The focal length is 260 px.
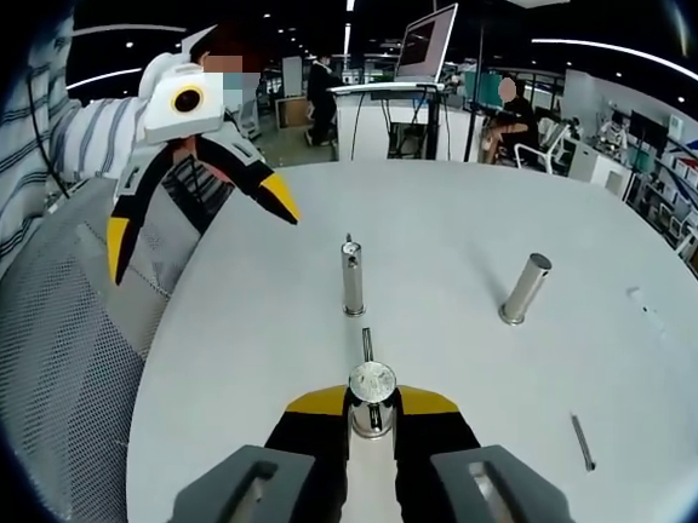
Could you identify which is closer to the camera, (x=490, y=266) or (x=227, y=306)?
(x=227, y=306)

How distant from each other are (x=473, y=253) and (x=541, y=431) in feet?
0.643

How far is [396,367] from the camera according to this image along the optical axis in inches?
6.44

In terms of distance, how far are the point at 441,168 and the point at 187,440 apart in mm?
563

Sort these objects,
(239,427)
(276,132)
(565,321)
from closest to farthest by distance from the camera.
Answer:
(239,427) < (565,321) < (276,132)

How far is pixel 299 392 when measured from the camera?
0.152 m

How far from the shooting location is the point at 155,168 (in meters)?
0.165

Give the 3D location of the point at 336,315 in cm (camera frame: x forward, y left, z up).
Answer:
(20.3, 1.0, -4.3)

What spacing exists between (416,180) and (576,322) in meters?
0.333

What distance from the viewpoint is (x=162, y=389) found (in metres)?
0.144

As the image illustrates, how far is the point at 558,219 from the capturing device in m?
0.329

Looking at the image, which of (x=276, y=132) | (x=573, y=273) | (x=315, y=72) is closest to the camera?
(x=573, y=273)

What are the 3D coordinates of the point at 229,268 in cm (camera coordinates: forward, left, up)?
(25.7, 12.9, -0.6)

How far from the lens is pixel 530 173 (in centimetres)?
51.4

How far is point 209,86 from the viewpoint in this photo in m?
0.149

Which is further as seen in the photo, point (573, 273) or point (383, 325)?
point (573, 273)

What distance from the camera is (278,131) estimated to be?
4.587m

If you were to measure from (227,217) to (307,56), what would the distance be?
4.772 meters

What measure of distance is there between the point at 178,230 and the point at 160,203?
4.6cm

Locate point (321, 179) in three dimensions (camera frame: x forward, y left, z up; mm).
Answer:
(434, 48, 144)

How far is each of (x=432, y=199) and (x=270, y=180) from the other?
0.247m

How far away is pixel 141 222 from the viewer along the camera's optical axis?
15.8 cm

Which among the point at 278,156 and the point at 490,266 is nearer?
the point at 490,266
